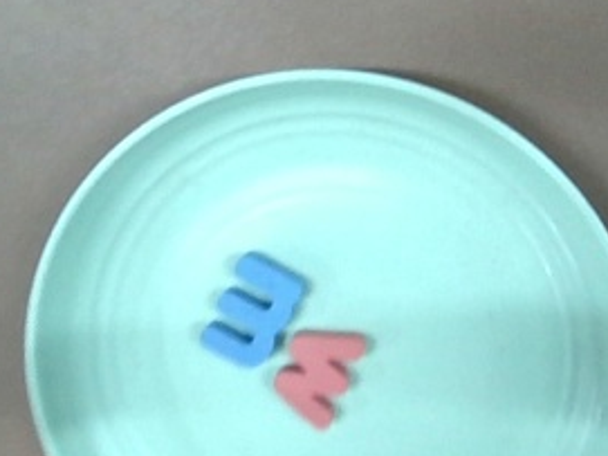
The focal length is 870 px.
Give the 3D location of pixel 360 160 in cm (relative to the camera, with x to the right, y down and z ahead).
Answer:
(1.8, -2.1, 27.9)

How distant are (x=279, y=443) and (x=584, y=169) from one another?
0.140m

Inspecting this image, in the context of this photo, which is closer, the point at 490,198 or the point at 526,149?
the point at 526,149

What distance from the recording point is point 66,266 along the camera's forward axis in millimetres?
285

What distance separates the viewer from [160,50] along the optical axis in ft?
0.942

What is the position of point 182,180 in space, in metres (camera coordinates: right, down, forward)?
(-0.039, -0.015, 0.285)

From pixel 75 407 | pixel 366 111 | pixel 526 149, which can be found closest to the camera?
pixel 526 149

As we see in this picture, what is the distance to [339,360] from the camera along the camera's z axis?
0.291 meters

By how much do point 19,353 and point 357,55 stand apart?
0.161 metres

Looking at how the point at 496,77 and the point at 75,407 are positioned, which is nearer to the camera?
the point at 496,77

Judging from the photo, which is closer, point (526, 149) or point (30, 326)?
point (526, 149)

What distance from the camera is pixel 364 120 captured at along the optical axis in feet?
0.887

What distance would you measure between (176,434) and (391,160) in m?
0.125

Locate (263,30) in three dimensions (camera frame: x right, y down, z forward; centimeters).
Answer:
(-1.2, -6.2, 28.1)

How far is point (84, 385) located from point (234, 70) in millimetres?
119

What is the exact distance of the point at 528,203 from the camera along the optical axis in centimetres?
26.4

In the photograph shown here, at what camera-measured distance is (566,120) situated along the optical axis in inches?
10.74

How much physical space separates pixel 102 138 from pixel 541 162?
14.4 centimetres

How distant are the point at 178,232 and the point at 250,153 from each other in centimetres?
3.7

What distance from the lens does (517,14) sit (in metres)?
0.269

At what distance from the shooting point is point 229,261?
0.294 meters

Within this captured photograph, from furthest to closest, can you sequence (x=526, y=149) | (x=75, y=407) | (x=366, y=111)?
1. (x=75, y=407)
2. (x=366, y=111)
3. (x=526, y=149)

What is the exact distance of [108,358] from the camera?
0.992ft
